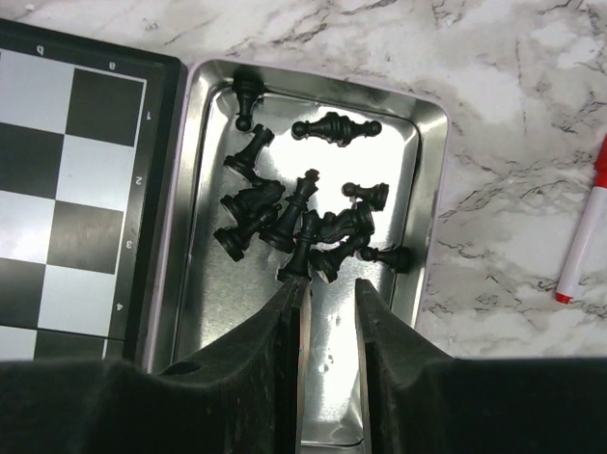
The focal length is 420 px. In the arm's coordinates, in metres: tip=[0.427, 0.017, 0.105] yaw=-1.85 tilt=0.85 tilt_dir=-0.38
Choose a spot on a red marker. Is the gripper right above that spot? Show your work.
Red marker: at (594, 218)
Spot straight below the gripper: (320, 267)
Gap right in the image: about 0.162 m
Gap up in the image: about 0.024 m
Image right, in the arm's axes = (cos(yaw), sin(yaw)) = (cos(-1.85), sin(-1.85)) = (-0.276, -0.961)
Image up, in the arm's axes = (-sin(yaw), cos(yaw)) = (0.961, -0.276)
Move = gap right * image right + gap up * image up = 0.162 * (-0.276, -0.961) + 0.024 * (0.961, -0.276) = (-0.022, -0.162) m
Goal = tip + move = (0.427, 0.017) + (-0.022, -0.162) = (0.405, -0.145) m
Distance to move = sqrt((-0.022)^2 + (-0.162)^2) = 0.163 m
Lined up (within 0.02 m)? 0.163 >= 0.02, so no
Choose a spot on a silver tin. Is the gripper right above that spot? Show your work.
Silver tin: at (200, 308)
Spot straight below the gripper: (320, 267)
Gap right in the image: about -0.064 m
Gap up in the image: about -0.023 m
Image right, in the arm's axes = (cos(yaw), sin(yaw)) = (cos(-1.85), sin(-1.85)) = (-0.276, -0.961)
Image up, in the arm's axes = (-sin(yaw), cos(yaw)) = (0.961, -0.276)
Move = gap right * image right + gap up * image up = -0.064 * (-0.276, -0.961) + (-0.023) * (0.961, -0.276) = (-0.004, 0.068) m
Goal = tip + move = (0.427, 0.017) + (-0.004, 0.068) = (0.423, 0.085) m
Distance to move = sqrt((-0.004)^2 + 0.068^2) = 0.068 m
Lined up (within 0.02 m)? 0.068 >= 0.02, so no
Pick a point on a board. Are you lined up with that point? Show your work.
Board: at (31, 192)
Spot straight below the gripper: (320, 267)
Gap right in the image: about -0.137 m
Gap up in the image: about 0.038 m
Image right, in the arm's axes = (cos(yaw), sin(yaw)) = (cos(-1.85), sin(-1.85)) = (-0.276, -0.961)
Image up, in the arm's axes = (-sin(yaw), cos(yaw)) = (0.961, -0.276)
Move = gap right * image right + gap up * image up = -0.137 * (-0.276, -0.961) + 0.038 * (0.961, -0.276) = (0.074, 0.121) m
Goal = tip + move = (0.427, 0.017) + (0.074, 0.121) = (0.501, 0.138) m
Distance to move = sqrt(0.074^2 + 0.121^2) = 0.142 m
Lined up (within 0.02 m)? 0.142 >= 0.02, so no
